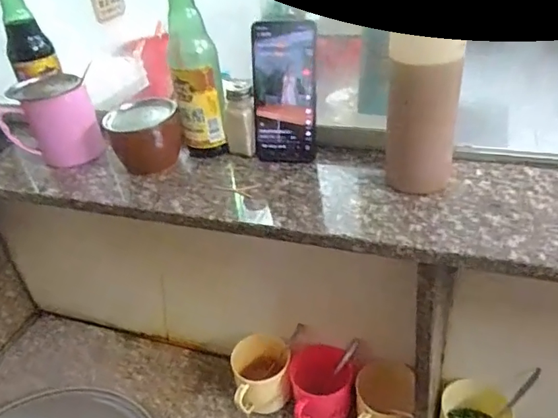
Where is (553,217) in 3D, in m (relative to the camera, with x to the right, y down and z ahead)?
(0.268, 0.008, 0.477)

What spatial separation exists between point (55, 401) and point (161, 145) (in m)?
0.496

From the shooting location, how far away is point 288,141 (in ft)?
1.981

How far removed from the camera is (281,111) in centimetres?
59.3

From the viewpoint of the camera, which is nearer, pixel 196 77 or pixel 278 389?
pixel 196 77

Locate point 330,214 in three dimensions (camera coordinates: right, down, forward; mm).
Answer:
(55, 6, 515)

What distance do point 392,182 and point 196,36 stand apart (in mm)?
285

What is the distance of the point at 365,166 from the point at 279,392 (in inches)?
16.27

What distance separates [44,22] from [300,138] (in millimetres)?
1421

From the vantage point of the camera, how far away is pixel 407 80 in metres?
0.483

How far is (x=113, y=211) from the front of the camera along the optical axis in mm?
592

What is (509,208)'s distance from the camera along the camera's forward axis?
49.4 cm

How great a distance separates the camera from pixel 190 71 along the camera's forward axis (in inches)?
22.70

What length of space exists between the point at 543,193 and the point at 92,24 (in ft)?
5.698

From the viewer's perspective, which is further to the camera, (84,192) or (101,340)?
(101,340)

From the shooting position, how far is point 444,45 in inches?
18.06

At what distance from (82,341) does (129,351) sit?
0.103m

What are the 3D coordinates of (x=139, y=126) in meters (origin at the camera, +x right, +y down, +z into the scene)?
(-0.173, -0.102, 0.603)

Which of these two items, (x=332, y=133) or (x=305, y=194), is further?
(x=332, y=133)

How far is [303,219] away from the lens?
51.3 cm

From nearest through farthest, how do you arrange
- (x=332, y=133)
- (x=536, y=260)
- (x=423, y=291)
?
(x=536, y=260) → (x=423, y=291) → (x=332, y=133)

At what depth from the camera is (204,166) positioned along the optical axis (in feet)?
2.065

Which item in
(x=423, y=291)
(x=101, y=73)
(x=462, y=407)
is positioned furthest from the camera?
(x=101, y=73)
